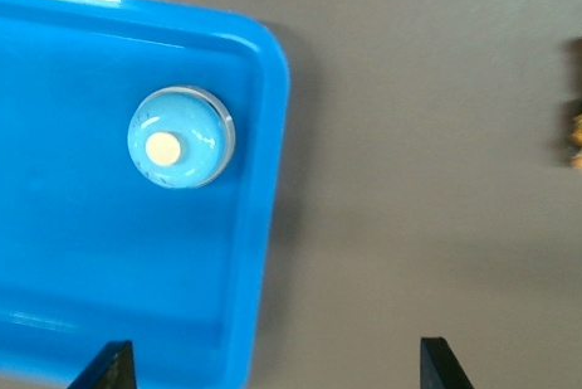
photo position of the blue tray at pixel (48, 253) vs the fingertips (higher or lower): higher
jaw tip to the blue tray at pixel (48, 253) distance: 25 cm
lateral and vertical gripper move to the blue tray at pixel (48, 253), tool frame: 17 cm left / 2 cm down
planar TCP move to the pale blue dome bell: 6 cm left / 7 cm up
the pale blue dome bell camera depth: 28 cm
